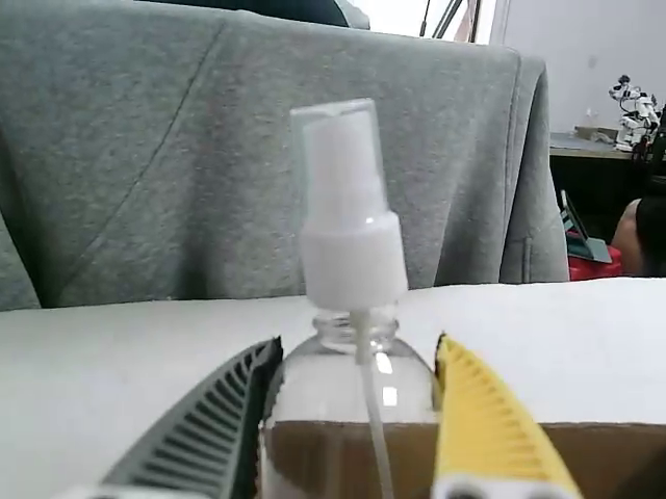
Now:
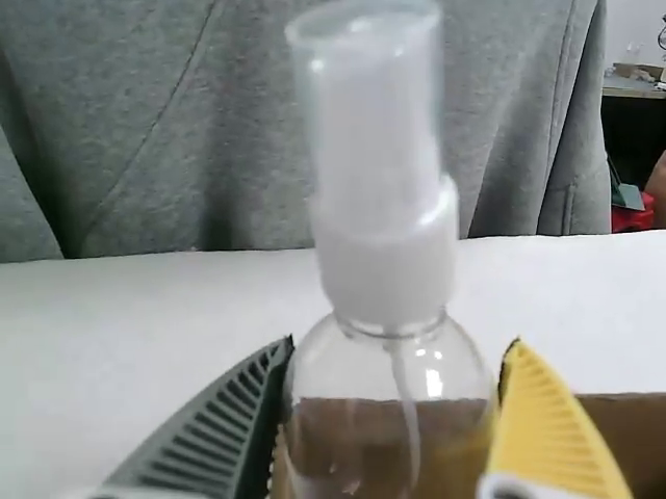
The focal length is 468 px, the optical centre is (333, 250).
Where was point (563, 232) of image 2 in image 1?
[523, 280]
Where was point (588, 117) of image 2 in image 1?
[538, 176]
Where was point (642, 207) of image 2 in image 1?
[609, 260]
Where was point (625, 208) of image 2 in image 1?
[593, 261]
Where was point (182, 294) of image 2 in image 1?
[156, 341]
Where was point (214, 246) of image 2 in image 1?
[190, 296]
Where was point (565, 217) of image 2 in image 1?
[525, 267]
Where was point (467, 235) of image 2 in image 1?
[433, 284]
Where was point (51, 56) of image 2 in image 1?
[42, 120]
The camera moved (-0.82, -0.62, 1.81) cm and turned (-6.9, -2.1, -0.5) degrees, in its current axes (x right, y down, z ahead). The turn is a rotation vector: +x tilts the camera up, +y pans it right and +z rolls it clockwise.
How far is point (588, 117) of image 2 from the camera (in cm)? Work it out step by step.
Same point in image 1: (538, 176)
Lens distortion: small
With the camera's turn undone = (538, 176) rotated by (6.9, 2.1, 0.5) degrees = (566, 117)
Parallax in x = 566 - 588 = -22 px
Pixels from centre = 566 - 333 = 233 px
Depth = (focal length × move right - pixels from centre × move ahead) / parallax = (468 × (-0.82) - 233 × 1.81) / (-22) = (-383.76 - 421.73) / (-22) = -805.49 / (-22) = 36.6 cm
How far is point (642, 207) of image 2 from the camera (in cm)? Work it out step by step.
Same point in image 1: (609, 260)
Lens distortion: small
With the camera's turn undone = (609, 260) rotated by (6.9, 2.1, 0.5) degrees = (634, 206)
Parallax in x = 634 - 642 = -8 px, too small to triangulate
Depth ≈ 124.9 cm
